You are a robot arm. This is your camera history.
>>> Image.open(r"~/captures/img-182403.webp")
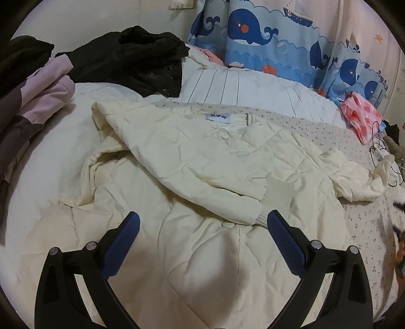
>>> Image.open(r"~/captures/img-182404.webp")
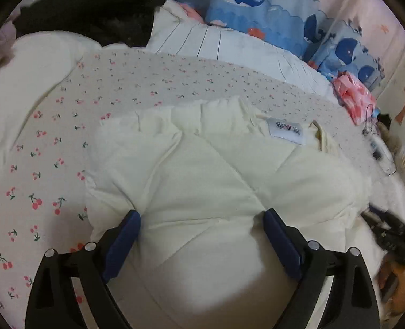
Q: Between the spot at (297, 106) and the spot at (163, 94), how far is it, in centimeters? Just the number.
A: 31.7
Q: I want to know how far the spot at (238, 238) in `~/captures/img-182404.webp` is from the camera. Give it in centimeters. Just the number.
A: 10.4
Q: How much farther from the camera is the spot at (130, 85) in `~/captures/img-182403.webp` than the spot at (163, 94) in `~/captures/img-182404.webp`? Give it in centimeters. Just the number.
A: 17.3
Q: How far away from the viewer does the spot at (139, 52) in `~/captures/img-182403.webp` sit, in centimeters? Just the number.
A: 32.9
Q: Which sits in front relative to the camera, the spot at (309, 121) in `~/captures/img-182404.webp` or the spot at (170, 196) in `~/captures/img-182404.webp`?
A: spot at (170, 196) in `~/captures/img-182404.webp`
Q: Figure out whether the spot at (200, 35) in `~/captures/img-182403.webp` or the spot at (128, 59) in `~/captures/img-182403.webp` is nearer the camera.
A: spot at (128, 59) in `~/captures/img-182403.webp`
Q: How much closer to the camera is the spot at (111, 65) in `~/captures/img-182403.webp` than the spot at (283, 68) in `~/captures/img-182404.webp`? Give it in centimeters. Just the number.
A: 15.1
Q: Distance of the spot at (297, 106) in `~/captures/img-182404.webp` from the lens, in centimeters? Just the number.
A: 34.0
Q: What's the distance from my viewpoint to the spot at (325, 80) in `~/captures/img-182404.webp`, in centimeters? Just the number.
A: 54.7
